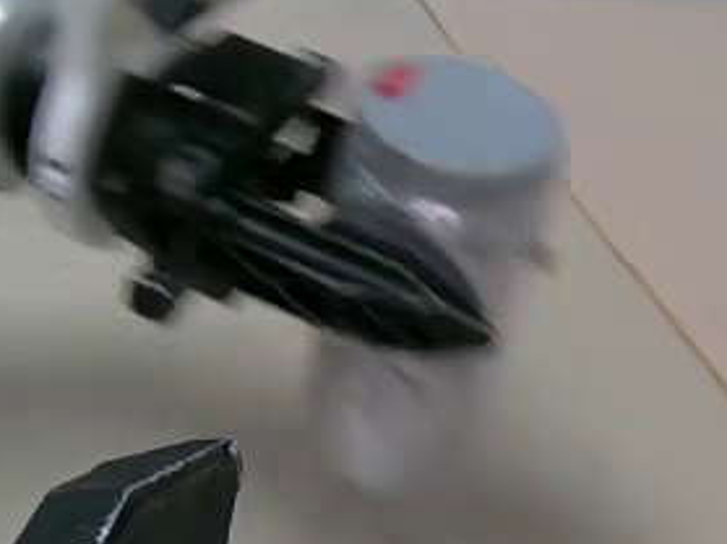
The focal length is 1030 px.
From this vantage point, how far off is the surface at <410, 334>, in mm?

The depth is 256 mm.

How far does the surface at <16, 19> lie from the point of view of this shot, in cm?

Looks like 27.5 cm.

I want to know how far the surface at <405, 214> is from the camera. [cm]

It's roughly 25.7 cm from the lens.

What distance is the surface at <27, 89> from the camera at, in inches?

The depth is 11.1 in.

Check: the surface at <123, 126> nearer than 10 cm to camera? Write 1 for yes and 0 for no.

0

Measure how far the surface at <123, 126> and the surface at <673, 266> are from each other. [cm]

Somewhere around 30.6 cm.

